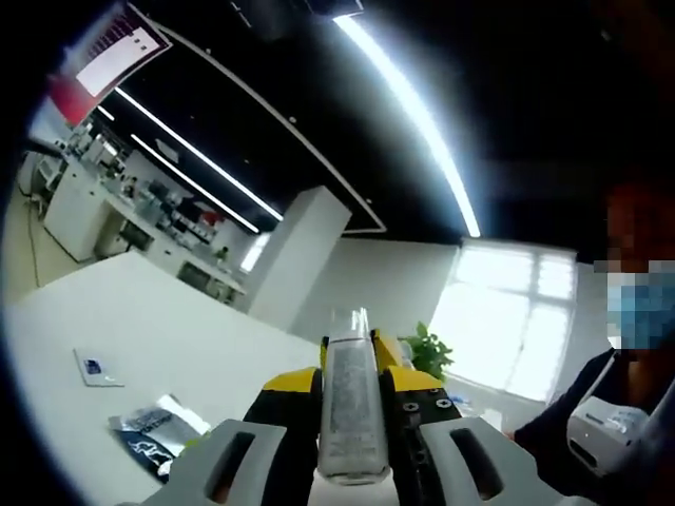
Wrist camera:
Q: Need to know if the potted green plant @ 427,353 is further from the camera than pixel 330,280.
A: No
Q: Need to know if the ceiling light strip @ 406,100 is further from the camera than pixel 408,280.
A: No
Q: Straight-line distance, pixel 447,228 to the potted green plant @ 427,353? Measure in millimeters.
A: About 2397 mm
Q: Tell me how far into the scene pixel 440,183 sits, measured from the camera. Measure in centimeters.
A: About 233.6 cm
